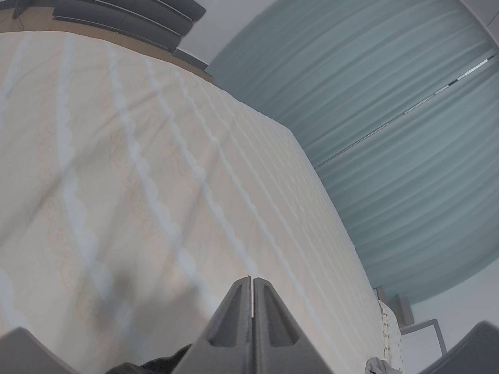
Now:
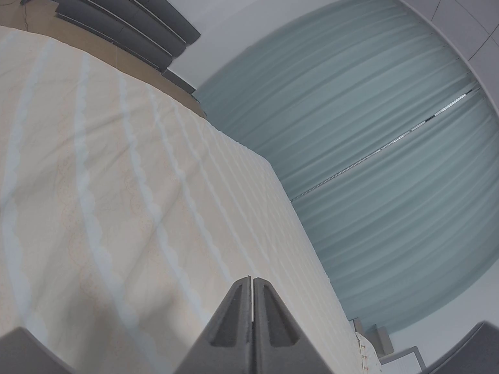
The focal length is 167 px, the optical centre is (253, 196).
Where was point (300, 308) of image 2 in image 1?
[328, 266]
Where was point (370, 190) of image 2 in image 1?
[394, 156]
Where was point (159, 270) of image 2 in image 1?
[209, 221]
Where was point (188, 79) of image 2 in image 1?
[199, 56]
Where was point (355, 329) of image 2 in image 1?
[378, 298]
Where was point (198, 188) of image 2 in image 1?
[231, 153]
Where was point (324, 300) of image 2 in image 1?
[349, 264]
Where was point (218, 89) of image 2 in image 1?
[232, 62]
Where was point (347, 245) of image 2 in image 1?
[372, 213]
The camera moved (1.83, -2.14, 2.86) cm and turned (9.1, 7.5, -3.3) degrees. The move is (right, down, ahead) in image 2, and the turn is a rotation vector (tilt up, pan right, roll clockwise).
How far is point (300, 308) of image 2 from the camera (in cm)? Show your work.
Match in image 1: (328, 266)
Lens distortion: too large to triangulate
Depth ≈ 39.6 cm
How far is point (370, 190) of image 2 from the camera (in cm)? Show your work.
Match in image 1: (394, 156)
Lens distortion: too large to triangulate
Depth ≈ 115.9 cm
